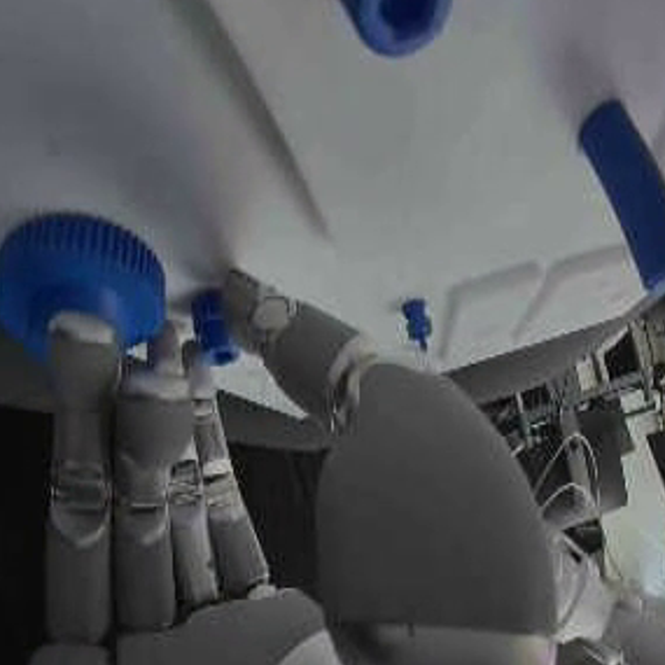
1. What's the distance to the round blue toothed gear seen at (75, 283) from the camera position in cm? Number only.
7.2
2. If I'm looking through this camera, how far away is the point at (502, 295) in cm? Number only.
16.4
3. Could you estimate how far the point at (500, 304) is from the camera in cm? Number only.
17.5
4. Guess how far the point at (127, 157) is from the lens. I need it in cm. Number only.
6.5
